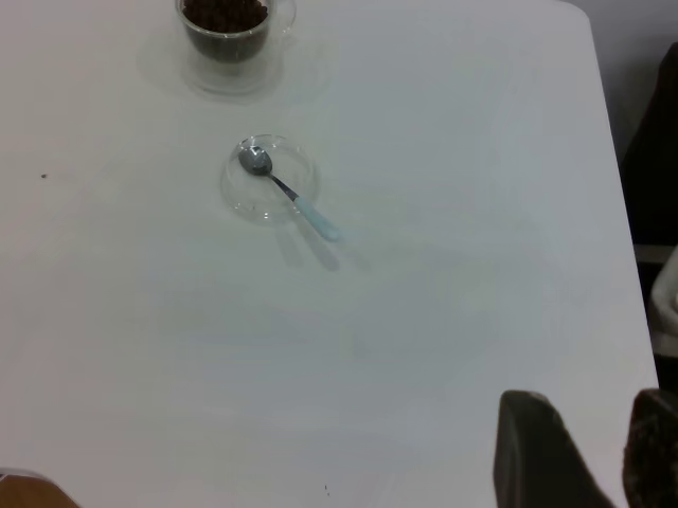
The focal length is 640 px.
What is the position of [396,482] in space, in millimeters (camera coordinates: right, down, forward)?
(44, 154, 449)

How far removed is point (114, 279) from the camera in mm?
511

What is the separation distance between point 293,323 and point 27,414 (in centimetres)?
19.8

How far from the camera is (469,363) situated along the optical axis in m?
0.499

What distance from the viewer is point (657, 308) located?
2.564 ft

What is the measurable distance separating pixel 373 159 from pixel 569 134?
196mm

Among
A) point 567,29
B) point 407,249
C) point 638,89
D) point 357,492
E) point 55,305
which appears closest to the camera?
point 357,492

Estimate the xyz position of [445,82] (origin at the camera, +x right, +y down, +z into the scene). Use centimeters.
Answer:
(11.3, -18.0, 65.1)

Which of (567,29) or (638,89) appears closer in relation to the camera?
(567,29)

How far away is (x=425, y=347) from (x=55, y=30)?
1.564 feet

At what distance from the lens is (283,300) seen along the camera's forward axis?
51.4 cm

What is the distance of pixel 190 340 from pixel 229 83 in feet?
0.887

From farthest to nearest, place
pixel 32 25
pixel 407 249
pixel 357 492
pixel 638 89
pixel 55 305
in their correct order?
1. pixel 638 89
2. pixel 32 25
3. pixel 407 249
4. pixel 55 305
5. pixel 357 492

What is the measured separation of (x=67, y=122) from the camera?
1.922 ft

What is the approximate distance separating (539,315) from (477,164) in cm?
15.8

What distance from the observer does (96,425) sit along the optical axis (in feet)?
1.484

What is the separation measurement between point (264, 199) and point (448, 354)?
0.205 m

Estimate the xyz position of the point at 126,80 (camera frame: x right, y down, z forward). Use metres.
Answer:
(-0.196, -0.171, 0.617)

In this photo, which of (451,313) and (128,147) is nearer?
(451,313)

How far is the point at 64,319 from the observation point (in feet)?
1.609

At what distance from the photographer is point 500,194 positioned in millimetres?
585

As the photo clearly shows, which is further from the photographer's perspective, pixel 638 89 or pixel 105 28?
pixel 638 89

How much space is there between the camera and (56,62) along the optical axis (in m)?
0.622
